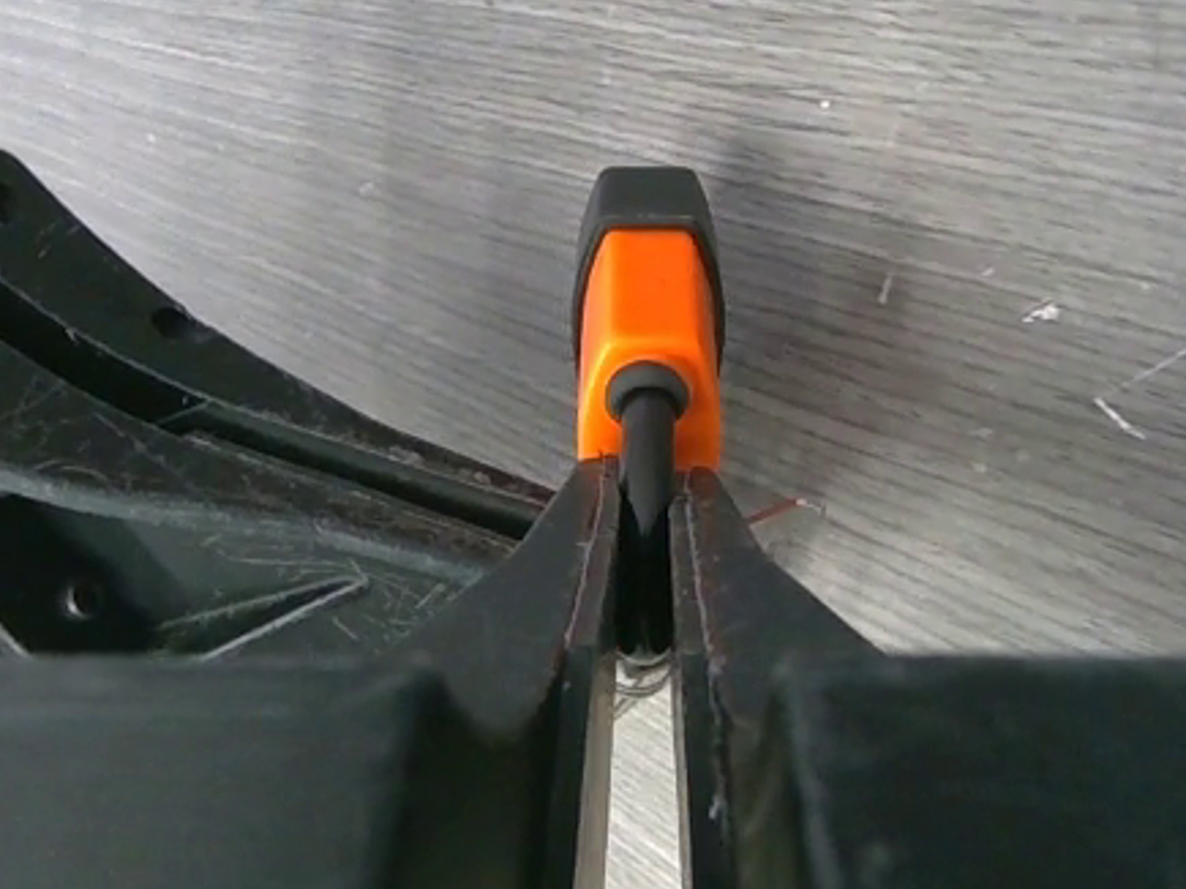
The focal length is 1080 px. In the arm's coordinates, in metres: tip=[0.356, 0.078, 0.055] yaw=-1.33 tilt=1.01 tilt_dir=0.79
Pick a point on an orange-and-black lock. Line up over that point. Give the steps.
Orange-and-black lock: at (650, 290)
Spot straight below the gripper: (815, 446)
Error right in the image ≈ 0.002 m
Error up in the image ≈ 0.027 m
Image right, in the arm's axes = (cos(yaw), sin(yaw)) = (cos(-1.33), sin(-1.33)) = (0.238, -0.971)
Image up, in the arm's axes = (-sin(yaw), cos(yaw)) = (0.971, 0.238)
Move = error right · image right + error up · image up = 0.002 · (0.238, -0.971) + 0.027 · (0.971, 0.238) = (0.027, 0.004) m
New position = tip + move = (0.356, 0.078) + (0.027, 0.004) = (0.383, 0.082) m
Distance to move = √(0.027² + 0.004²) = 0.027 m
Lined up before the move (within 0.02 m)? 0.027 ≥ 0.02, so no
